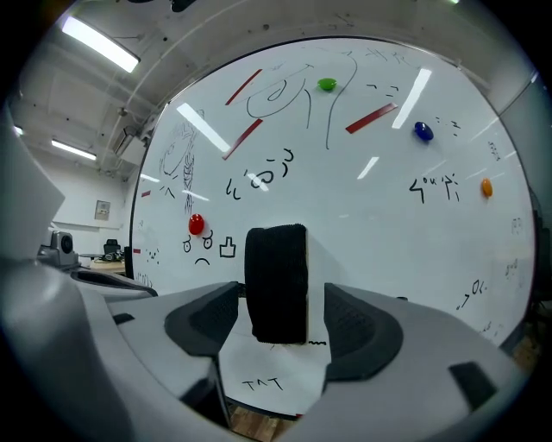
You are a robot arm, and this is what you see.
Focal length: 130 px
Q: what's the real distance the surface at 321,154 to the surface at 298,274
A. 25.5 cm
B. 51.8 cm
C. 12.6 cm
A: C. 12.6 cm
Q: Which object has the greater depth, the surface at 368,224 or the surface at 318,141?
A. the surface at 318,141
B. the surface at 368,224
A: A. the surface at 318,141
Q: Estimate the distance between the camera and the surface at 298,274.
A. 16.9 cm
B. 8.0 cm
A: B. 8.0 cm
